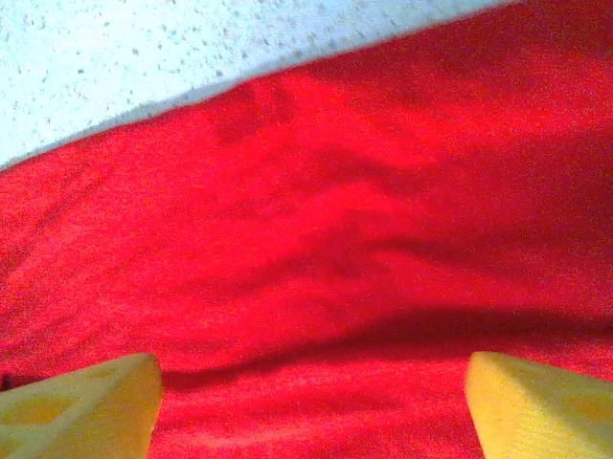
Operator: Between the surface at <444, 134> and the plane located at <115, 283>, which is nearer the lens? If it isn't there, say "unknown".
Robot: unknown
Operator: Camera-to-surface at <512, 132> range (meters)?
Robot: 0.137 metres
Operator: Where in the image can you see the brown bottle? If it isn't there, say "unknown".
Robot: unknown
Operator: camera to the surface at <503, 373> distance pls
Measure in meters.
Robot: 0.077 metres
